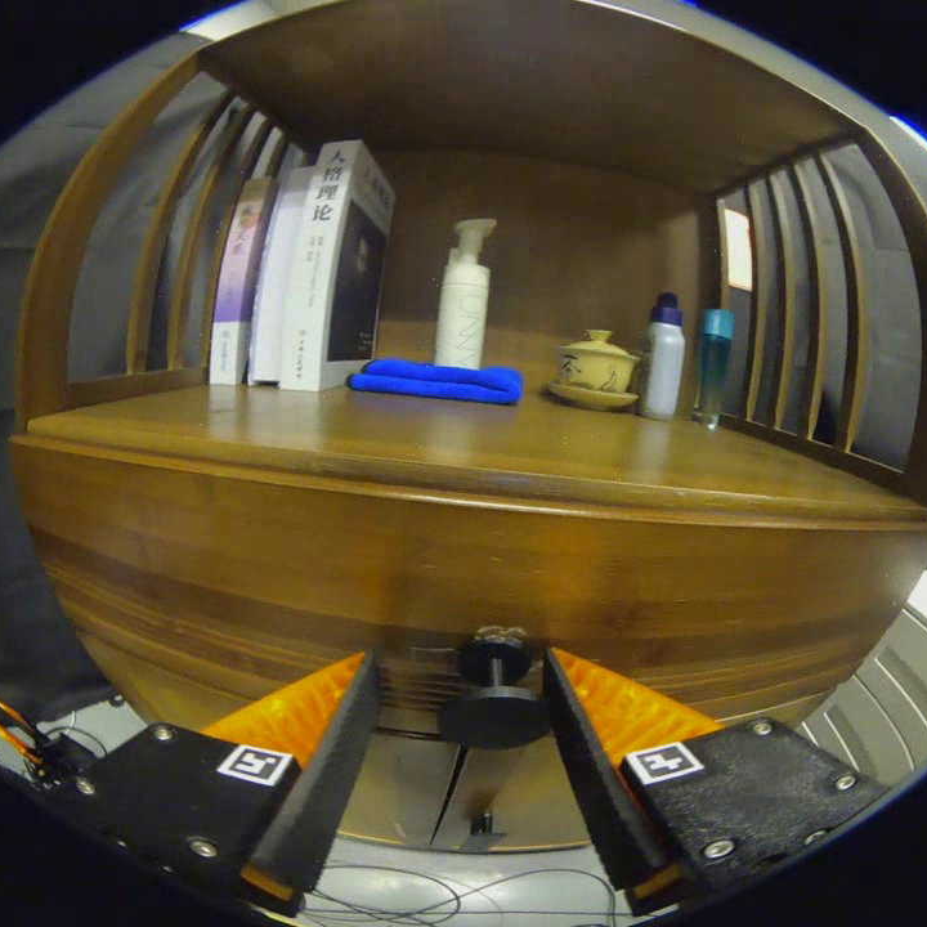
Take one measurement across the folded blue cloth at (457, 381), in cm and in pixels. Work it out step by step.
Actual size ≈ 13.2 cm
Edges: (359, 372), (522, 388)
Apparent size = √((522 - 359)² + (388 - 372)²) = 164 px
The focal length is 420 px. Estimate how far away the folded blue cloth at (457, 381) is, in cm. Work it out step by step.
Depth = focal length · actual size / apparent size = 420 · 13.2 / 164 = 33.8 cm
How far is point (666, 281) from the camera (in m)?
0.41
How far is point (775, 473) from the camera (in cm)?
17.7
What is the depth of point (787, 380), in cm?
28.6
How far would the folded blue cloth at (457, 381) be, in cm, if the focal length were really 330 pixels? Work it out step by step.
Depth = focal length · actual size / apparent size = 330 · 13.2 / 164 = 26.6 cm
